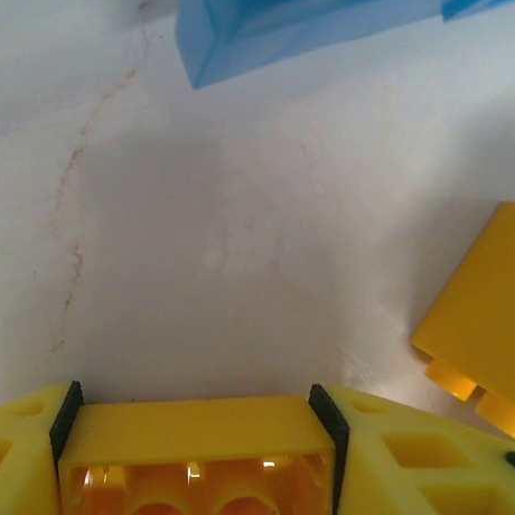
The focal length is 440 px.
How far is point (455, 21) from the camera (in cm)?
8.9
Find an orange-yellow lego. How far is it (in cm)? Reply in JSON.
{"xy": [195, 459], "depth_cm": 7.2}
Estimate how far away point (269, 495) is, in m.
0.073
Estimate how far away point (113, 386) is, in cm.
9.4
